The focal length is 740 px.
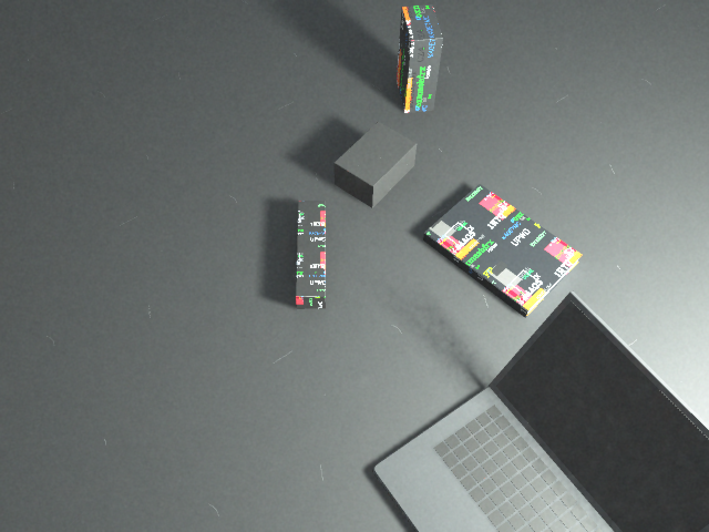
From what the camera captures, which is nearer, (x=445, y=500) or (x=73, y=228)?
(x=445, y=500)

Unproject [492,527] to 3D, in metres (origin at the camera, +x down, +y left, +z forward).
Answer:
(0.342, -0.181, 0.967)

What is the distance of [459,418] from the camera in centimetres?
104.9

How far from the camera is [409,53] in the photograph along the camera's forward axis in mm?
1281

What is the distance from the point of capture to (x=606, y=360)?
0.951 m

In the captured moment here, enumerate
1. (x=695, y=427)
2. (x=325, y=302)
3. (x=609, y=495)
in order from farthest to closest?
(x=325, y=302) > (x=609, y=495) > (x=695, y=427)

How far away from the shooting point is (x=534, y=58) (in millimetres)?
1480

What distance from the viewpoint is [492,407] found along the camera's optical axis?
1058 millimetres

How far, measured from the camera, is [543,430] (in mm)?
1022

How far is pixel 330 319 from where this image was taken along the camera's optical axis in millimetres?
1149

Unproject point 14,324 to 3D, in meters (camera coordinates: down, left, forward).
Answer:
(0.090, 0.525, 1.140)

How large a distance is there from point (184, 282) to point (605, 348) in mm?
646

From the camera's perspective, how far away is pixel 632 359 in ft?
3.046

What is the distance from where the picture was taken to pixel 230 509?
3.245 ft

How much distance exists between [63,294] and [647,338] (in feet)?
3.003

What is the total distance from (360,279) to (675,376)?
498 millimetres

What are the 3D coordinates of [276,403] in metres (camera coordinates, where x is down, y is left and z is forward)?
(0.200, 0.113, 1.072)

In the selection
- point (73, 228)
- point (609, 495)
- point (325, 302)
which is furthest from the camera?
point (73, 228)

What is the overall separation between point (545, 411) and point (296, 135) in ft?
2.200

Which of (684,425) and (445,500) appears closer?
(684,425)

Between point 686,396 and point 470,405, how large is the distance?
322 millimetres

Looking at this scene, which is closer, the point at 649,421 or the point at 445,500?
the point at 649,421

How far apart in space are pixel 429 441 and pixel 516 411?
133 mm
